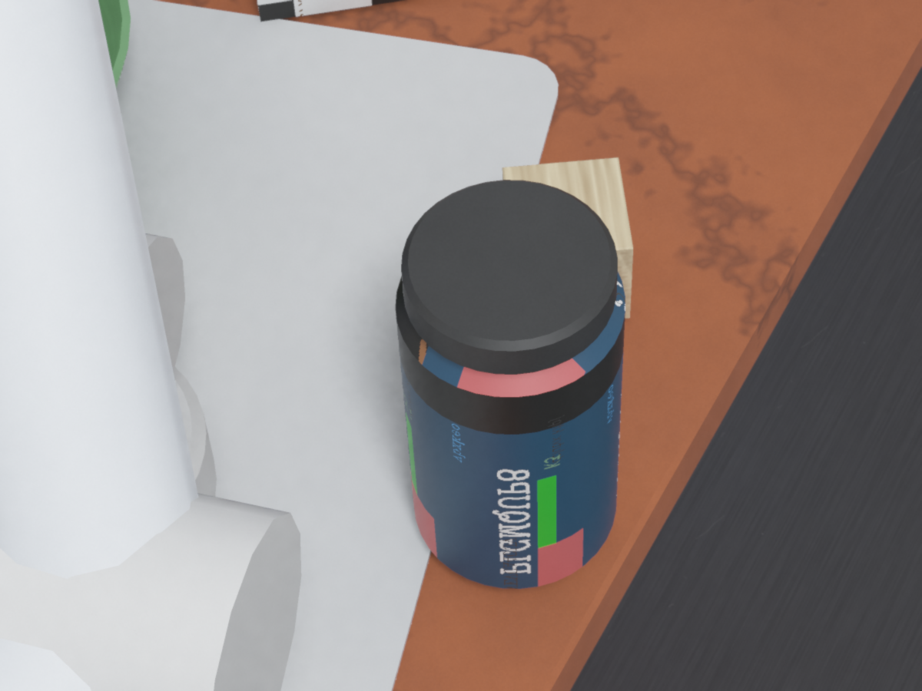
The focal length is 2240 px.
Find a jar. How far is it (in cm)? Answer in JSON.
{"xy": [512, 381], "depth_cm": 61.2}
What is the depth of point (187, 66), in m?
0.84
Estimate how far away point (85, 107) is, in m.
0.47
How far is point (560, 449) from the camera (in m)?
0.64
